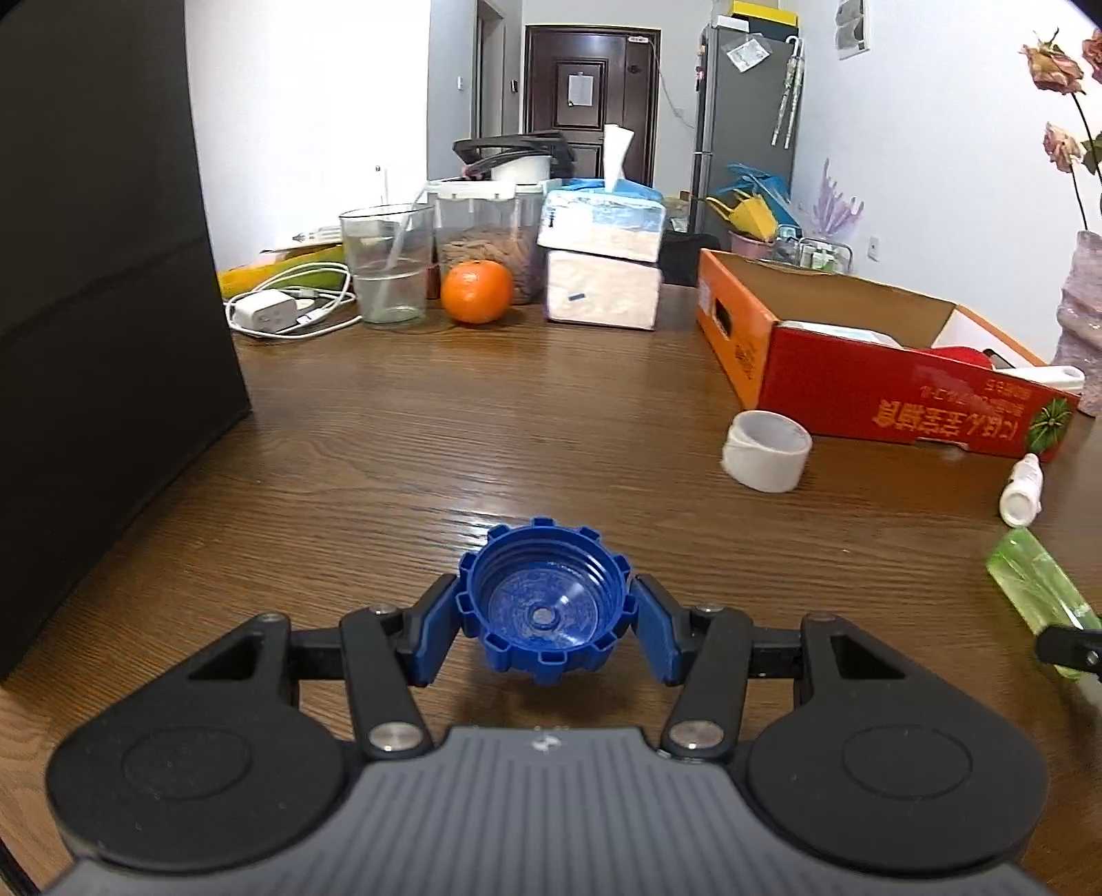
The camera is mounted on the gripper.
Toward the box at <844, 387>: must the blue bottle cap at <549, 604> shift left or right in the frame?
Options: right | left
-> right
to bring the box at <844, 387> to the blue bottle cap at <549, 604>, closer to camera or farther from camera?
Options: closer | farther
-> closer
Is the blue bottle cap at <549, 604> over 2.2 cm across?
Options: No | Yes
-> Yes
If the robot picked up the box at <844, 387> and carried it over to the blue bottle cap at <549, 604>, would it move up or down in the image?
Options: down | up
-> down
